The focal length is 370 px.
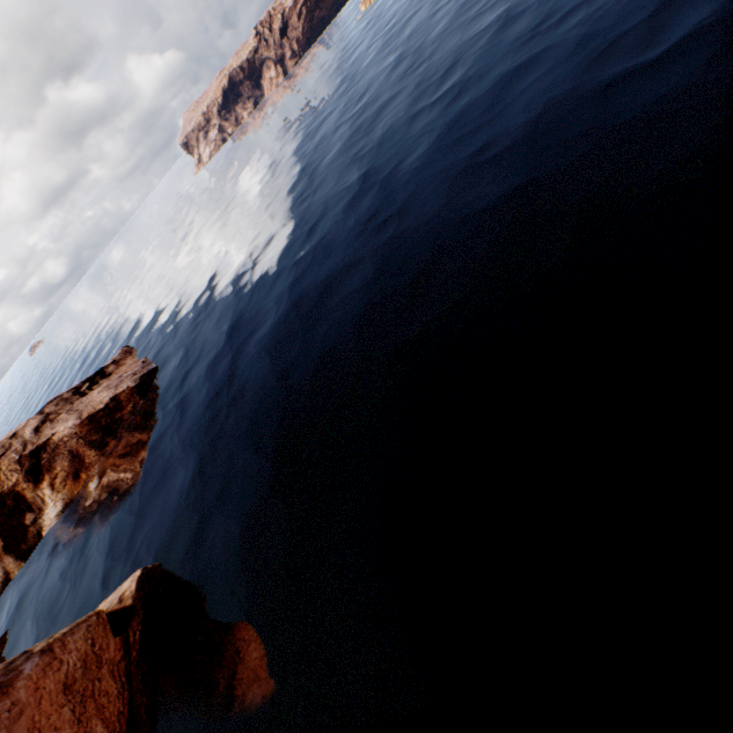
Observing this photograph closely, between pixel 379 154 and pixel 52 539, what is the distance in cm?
5185

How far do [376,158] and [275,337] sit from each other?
829 inches

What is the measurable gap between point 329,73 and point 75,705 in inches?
3892

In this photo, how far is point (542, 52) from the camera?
2685 cm

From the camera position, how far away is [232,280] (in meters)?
45.8

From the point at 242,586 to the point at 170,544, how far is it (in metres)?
8.99

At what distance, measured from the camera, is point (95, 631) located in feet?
54.4

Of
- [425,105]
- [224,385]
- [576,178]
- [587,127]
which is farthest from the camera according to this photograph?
[425,105]

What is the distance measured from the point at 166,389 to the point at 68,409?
14.8 metres

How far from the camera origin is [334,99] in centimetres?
6275

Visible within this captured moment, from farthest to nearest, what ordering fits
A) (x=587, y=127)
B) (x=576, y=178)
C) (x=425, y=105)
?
(x=425, y=105) > (x=587, y=127) > (x=576, y=178)

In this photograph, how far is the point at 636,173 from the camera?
1632 cm

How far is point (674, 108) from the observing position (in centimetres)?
1679

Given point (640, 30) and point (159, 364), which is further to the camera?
point (159, 364)

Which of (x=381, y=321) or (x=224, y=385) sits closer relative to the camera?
(x=381, y=321)

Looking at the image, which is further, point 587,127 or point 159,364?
point 159,364

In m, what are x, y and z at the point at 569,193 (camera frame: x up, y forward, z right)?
(8.46, 18.15, 9.93)

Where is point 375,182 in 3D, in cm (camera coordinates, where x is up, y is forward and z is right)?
(1674, 3368, 84)

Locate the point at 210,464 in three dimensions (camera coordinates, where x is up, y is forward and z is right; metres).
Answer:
(-7.00, 26.40, -11.14)

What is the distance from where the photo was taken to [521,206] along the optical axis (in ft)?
64.8

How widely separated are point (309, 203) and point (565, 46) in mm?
26640

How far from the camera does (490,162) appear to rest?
78.1 ft

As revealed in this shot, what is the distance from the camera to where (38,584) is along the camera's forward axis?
34926mm
